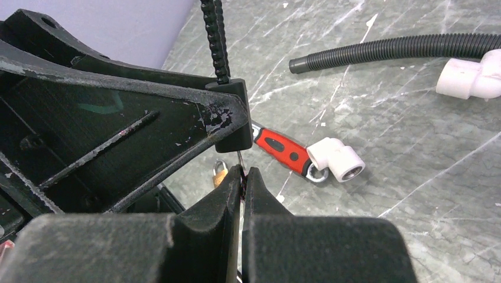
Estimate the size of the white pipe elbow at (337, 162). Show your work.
Physical size ≈ 6.0 cm
Edge pixels: (320, 141), (351, 179)
Size in the image = √((351 - 320)² + (179 - 141)²) = 49 px
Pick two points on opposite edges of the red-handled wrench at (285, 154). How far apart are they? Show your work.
Physical size ≈ 3.5 cm
Edge pixels: (281, 162), (294, 142)
Size in the image = √((294 - 281)² + (162 - 142)²) = 24 px
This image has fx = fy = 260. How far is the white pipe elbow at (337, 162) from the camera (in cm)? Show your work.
Depth = focal length · physical size / size in the image = 260 · 6.0 / 49 = 31.8 cm
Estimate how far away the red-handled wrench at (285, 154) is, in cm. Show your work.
Depth = focal length · physical size / size in the image = 260 · 3.5 / 24 = 37.9 cm
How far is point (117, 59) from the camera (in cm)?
63.6
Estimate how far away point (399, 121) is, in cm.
31.1
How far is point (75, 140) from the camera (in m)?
0.102
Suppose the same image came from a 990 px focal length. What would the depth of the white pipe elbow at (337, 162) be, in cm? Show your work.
Depth = focal length · physical size / size in the image = 990 · 6.0 / 49 = 121.2 cm
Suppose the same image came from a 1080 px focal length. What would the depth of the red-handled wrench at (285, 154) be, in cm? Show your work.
Depth = focal length · physical size / size in the image = 1080 · 3.5 / 24 = 157.5 cm
